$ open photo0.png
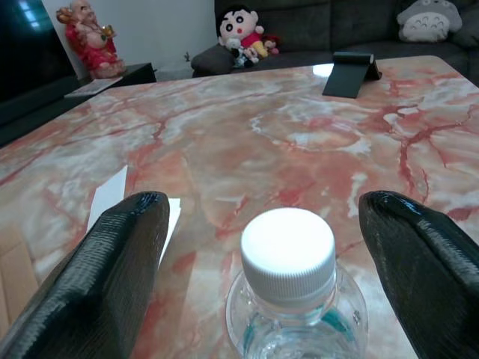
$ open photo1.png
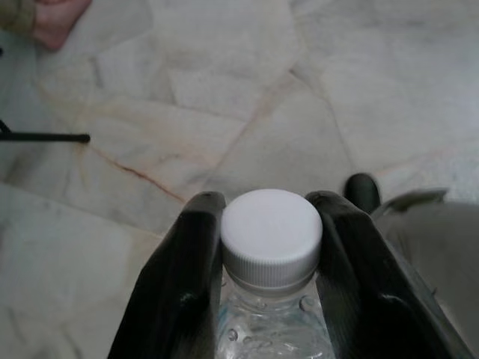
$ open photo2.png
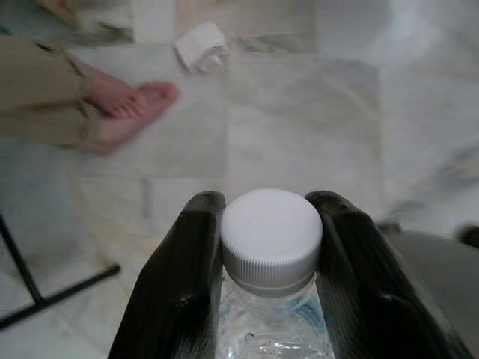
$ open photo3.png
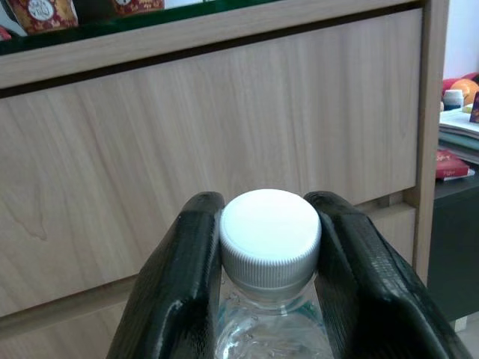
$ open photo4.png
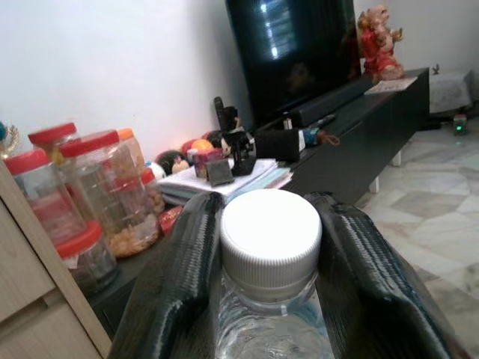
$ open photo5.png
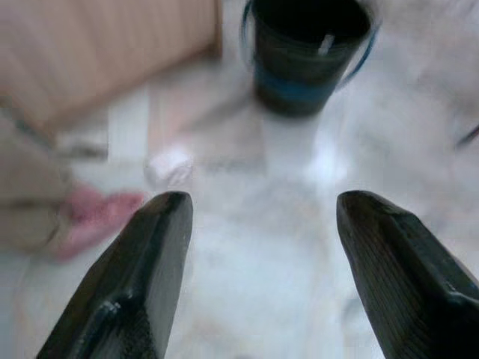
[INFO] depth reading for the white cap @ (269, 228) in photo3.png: 7.8 centimetres
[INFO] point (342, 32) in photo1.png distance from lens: 67.7 centimetres
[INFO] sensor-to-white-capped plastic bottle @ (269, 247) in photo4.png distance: 7.3 centimetres
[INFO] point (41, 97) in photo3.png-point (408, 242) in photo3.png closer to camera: point (41, 97) in photo3.png
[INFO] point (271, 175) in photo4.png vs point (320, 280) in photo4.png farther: point (271, 175) in photo4.png
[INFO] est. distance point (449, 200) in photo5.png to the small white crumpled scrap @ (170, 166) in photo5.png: 77.5 centimetres
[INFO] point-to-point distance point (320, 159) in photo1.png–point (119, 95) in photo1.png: 56.8 centimetres
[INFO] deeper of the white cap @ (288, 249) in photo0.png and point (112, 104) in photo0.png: point (112, 104) in photo0.png
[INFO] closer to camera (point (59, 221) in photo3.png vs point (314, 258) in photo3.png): point (314, 258) in photo3.png
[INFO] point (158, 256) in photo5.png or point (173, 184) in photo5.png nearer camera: point (158, 256) in photo5.png
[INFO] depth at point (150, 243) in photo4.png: 68.7 centimetres
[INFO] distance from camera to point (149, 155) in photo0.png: 46.9 centimetres
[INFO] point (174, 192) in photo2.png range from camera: 72.2 centimetres
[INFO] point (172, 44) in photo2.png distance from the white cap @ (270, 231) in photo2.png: 76.0 centimetres
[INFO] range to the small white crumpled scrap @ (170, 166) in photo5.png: 82.7 centimetres
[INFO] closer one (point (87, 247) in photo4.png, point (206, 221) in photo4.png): point (206, 221) in photo4.png
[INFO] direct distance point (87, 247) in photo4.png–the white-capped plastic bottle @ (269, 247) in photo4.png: 56.8 centimetres
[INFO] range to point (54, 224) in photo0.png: 35.4 centimetres
